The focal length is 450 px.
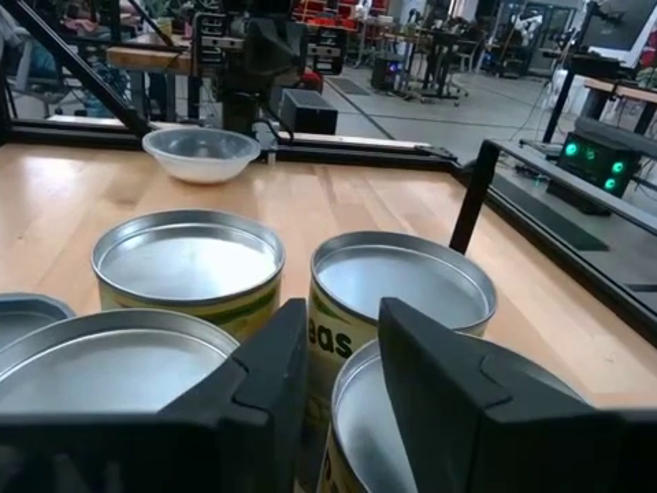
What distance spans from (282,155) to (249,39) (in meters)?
0.251

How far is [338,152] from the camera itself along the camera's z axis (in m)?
0.750

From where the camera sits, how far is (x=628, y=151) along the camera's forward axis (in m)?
3.090

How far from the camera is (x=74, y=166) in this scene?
588mm

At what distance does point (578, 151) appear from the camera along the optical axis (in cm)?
338.1

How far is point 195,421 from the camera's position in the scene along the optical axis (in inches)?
1.33

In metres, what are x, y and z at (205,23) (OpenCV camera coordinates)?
(-0.136, -0.247, 0.483)

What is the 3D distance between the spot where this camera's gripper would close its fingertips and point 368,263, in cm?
6.2

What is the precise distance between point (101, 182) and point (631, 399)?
1.938 ft

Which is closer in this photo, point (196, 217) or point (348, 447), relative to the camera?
point (348, 447)

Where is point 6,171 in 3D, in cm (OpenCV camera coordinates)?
(-41.6, -9.6, 54.7)

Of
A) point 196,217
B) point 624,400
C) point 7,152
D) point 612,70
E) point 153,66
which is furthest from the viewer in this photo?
point 612,70

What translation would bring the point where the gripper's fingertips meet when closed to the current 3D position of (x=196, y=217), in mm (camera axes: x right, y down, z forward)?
(-59, -30, 70)

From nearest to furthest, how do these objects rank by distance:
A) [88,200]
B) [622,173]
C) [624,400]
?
[624,400] → [88,200] → [622,173]

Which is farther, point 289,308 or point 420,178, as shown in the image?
point 420,178

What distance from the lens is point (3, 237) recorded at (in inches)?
16.16

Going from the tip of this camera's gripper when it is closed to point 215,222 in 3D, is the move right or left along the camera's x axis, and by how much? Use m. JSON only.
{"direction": "left", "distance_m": 0.051}

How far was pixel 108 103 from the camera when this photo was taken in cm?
64.2

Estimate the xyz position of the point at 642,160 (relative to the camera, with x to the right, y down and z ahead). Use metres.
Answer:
(2.440, -0.666, 3.544)

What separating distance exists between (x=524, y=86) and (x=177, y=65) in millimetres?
4776

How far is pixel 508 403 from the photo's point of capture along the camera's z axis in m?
0.061

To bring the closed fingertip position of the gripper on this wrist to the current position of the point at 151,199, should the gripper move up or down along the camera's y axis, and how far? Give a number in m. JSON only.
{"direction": "up", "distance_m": 0.075}

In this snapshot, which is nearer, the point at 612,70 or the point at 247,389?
the point at 247,389

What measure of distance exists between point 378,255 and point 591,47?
448.4 centimetres

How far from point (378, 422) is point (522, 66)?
6014 millimetres

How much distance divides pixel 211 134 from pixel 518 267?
0.461 metres

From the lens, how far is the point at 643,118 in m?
3.259
